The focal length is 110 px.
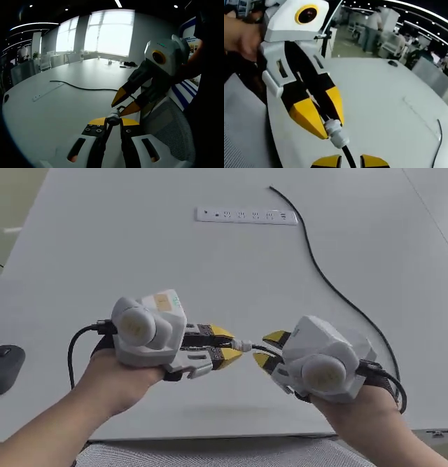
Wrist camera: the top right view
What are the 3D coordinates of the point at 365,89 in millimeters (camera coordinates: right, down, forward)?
(134, 23, 484)

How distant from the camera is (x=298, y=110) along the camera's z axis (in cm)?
9.8

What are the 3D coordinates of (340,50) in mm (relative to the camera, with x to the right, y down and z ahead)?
(130, -995, 3151)

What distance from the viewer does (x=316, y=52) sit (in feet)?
0.516

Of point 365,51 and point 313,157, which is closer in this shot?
point 313,157

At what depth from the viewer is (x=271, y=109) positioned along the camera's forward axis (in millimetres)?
307

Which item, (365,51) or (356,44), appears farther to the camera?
(356,44)

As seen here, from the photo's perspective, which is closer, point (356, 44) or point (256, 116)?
point (256, 116)

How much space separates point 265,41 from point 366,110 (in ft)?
1.197

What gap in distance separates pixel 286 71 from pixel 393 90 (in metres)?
0.567

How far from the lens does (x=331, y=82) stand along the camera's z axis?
5.58 inches

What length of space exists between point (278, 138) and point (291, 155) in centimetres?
6.0

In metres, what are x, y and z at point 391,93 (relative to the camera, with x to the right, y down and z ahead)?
(0.284, 0.039, 0.510)

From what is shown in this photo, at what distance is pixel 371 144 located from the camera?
0.269m

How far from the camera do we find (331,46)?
2.105 meters

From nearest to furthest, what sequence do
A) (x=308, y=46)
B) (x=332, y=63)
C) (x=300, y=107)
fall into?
(x=300, y=107) < (x=308, y=46) < (x=332, y=63)

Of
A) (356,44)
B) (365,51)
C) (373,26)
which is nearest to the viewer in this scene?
(373,26)

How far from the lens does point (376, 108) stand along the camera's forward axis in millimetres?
397

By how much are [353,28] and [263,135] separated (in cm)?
492.0

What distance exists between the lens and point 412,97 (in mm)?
531

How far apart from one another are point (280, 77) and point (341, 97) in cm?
32.1

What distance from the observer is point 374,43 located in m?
3.394

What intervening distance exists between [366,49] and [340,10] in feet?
9.530
